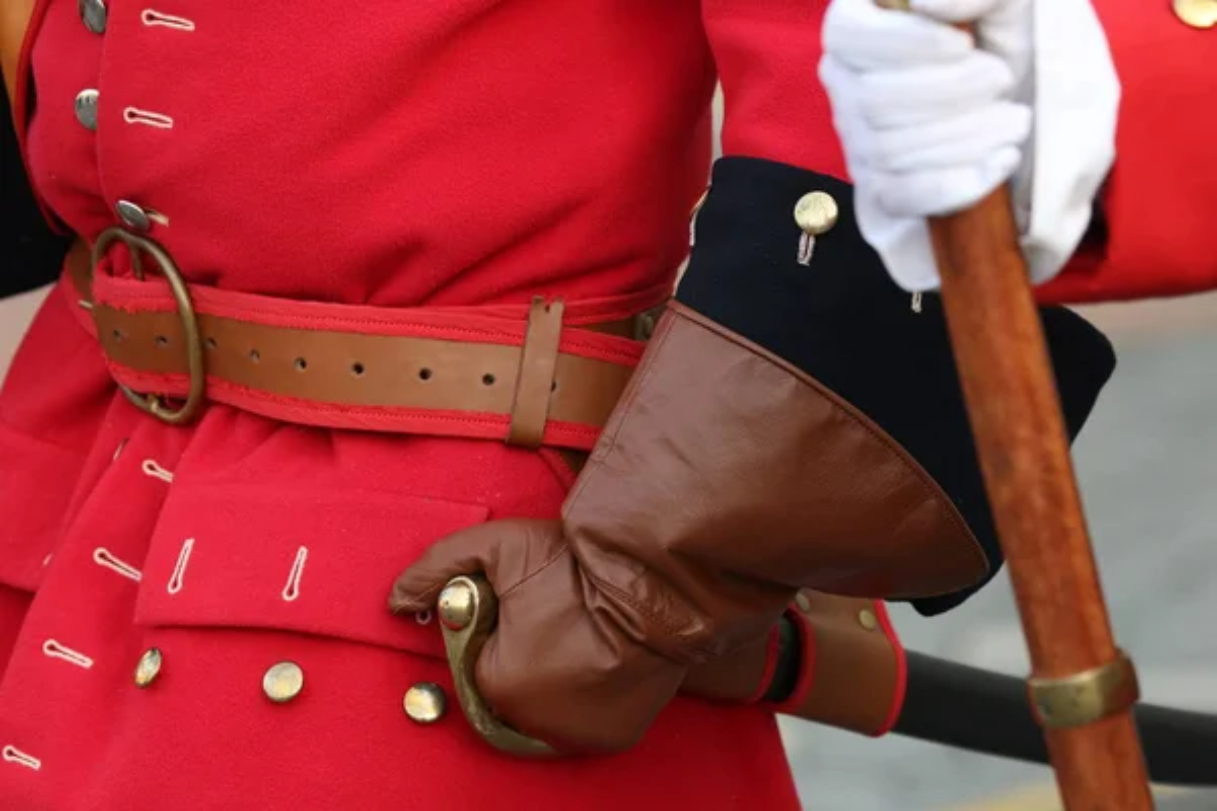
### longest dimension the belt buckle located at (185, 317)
About 0.11 m

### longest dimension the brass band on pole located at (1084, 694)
About 0.05 m

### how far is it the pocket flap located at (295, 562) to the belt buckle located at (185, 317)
About 0.16 m

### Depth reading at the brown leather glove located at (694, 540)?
About 1.42 m

